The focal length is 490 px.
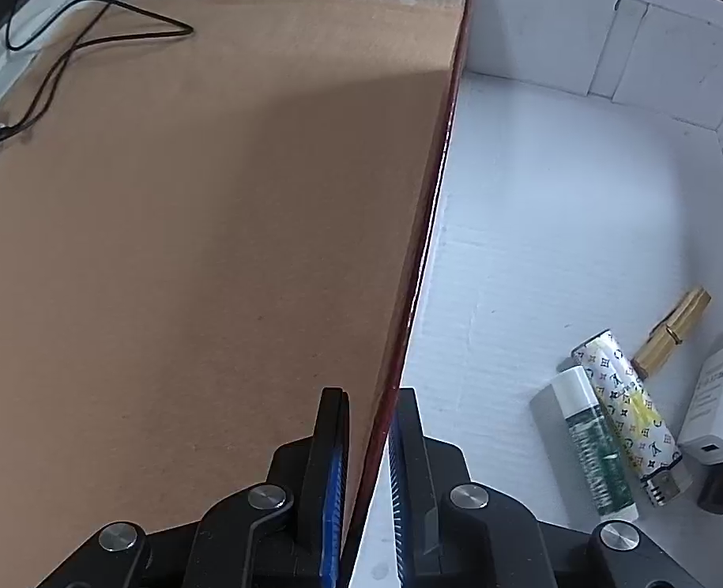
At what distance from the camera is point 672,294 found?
20.9 cm

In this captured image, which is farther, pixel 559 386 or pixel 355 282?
pixel 355 282

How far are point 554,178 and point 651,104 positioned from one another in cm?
10.5

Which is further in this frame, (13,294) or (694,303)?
(13,294)

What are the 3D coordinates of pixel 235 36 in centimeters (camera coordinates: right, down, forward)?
(-9.4, -18.8, 31.4)

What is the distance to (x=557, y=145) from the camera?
0.821ft

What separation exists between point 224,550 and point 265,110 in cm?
26.0

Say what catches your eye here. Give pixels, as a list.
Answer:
- red box (427, 264)

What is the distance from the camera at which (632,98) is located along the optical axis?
0.26m

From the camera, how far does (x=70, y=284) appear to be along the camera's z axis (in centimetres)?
23.3

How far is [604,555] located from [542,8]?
10.43 inches

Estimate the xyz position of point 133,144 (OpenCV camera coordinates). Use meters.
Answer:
(-0.144, -0.093, 0.273)

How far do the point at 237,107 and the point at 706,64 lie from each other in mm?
293

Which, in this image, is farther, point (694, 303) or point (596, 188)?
point (596, 188)

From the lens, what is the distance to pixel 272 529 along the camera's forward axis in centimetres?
7.5

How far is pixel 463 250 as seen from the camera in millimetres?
224

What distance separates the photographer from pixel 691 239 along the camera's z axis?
0.724ft

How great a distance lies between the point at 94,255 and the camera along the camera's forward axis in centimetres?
24.0
